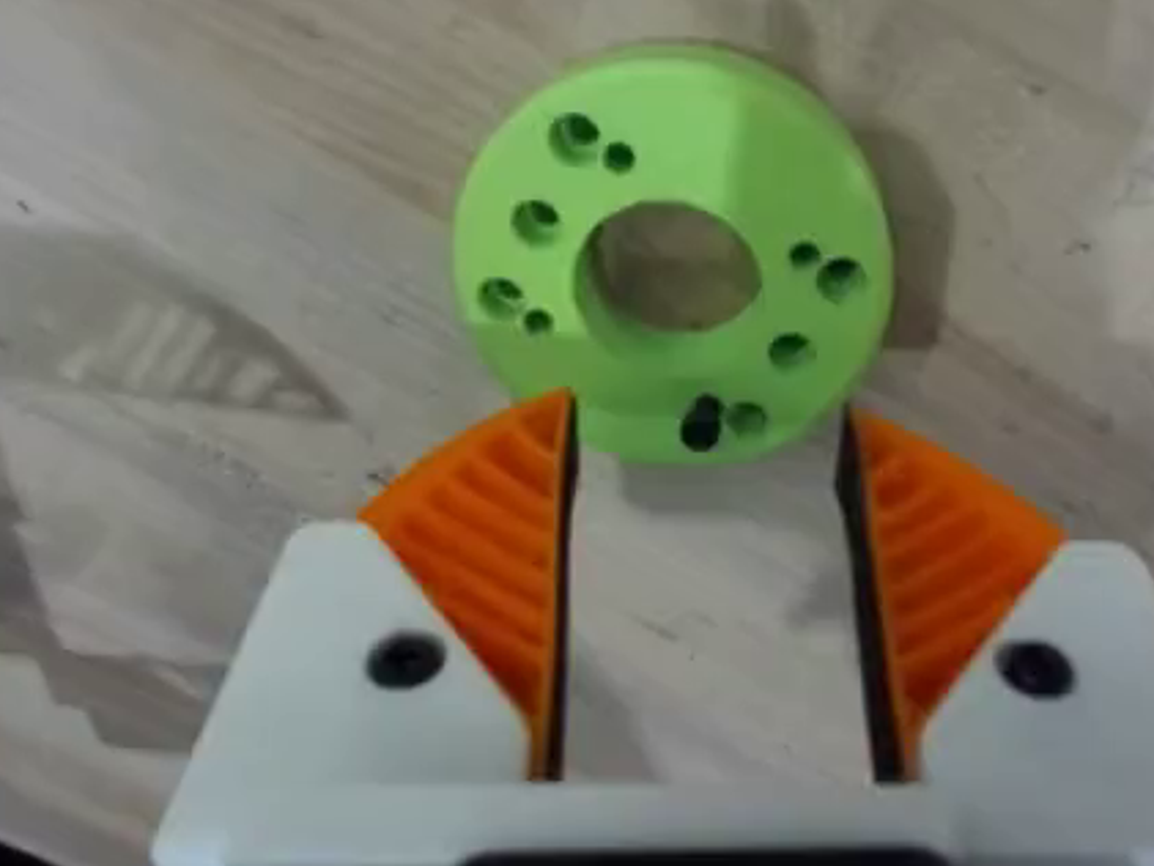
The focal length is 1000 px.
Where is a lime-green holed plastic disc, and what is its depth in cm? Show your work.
Position in the image: (670, 127)
Endpoints: (456, 254), (889, 254)
Apparent size = 889 − 456 = 433 px
True size ≈ 8.4 cm
Distance from the camera = focal length × true size / apparent size = 1000 × 8.4 / 433 = 19.4 cm
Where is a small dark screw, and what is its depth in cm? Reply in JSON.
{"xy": [1034, 667], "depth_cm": 11.7}
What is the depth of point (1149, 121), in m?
0.193
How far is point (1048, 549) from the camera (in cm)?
13.9
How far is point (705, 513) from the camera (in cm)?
25.2
